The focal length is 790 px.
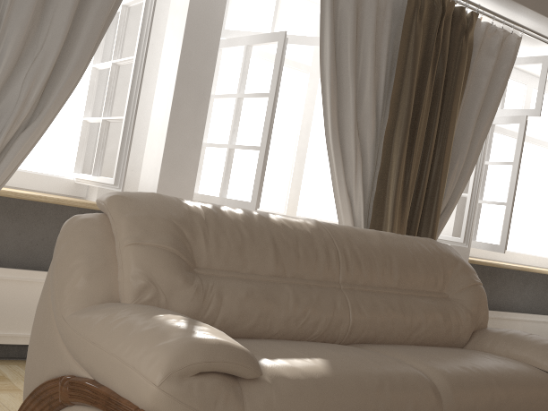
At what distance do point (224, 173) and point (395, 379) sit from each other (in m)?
1.96

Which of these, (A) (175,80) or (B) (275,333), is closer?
(B) (275,333)

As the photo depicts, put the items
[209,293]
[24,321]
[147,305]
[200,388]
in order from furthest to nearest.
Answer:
[24,321], [209,293], [147,305], [200,388]

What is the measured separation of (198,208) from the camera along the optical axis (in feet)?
9.37

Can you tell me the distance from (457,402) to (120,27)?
92.0 inches

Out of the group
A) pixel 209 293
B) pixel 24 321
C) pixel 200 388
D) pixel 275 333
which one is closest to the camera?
pixel 200 388

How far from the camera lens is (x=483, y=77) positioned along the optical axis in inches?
180

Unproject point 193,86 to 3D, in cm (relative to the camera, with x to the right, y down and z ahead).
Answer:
(-39, -58, 392)

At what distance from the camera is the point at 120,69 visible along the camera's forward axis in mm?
4082

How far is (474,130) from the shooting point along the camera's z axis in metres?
4.54

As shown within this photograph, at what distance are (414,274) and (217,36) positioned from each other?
5.12 feet

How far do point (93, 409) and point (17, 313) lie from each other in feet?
5.45

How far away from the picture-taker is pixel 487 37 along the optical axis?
459 cm

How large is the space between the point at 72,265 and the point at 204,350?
0.74 m

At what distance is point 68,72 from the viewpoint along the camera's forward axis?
3192 mm

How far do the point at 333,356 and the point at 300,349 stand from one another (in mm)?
111

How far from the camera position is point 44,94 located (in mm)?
3202

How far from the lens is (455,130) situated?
4.45 m

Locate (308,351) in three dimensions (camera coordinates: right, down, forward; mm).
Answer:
(111, 468, 2545)

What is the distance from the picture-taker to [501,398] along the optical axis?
2.75m

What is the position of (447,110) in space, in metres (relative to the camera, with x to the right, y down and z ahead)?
(0.96, -0.52, 4.33)

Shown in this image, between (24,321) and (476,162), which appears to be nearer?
(24,321)

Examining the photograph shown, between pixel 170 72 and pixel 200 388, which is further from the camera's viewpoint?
pixel 170 72
